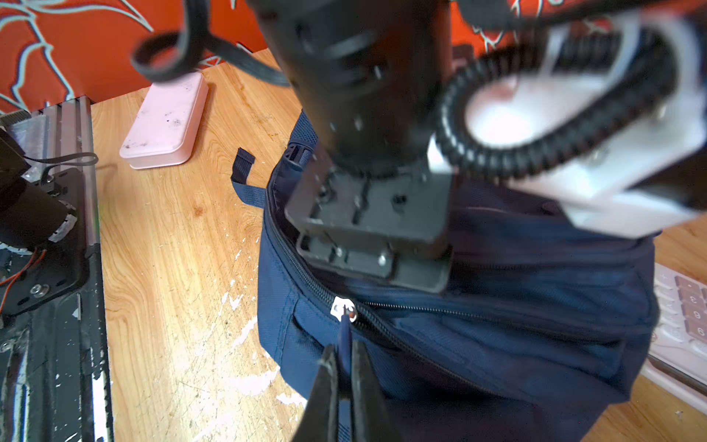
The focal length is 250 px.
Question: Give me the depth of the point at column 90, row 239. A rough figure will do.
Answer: It's roughly 315 millimetres from the lens.

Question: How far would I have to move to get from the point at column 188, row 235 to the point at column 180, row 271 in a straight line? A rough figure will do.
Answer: The distance is about 45 millimetres.

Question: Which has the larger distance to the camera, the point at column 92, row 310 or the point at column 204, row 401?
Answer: The more distant is the point at column 92, row 310.

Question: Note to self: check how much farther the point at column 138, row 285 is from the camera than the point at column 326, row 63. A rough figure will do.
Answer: The point at column 138, row 285 is 211 millimetres farther back.

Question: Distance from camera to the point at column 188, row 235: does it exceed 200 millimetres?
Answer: yes

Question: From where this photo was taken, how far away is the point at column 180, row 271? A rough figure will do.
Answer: I'd say 287 millimetres.

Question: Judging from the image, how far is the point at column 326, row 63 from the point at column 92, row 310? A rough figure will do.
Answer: The distance is about 363 millimetres.

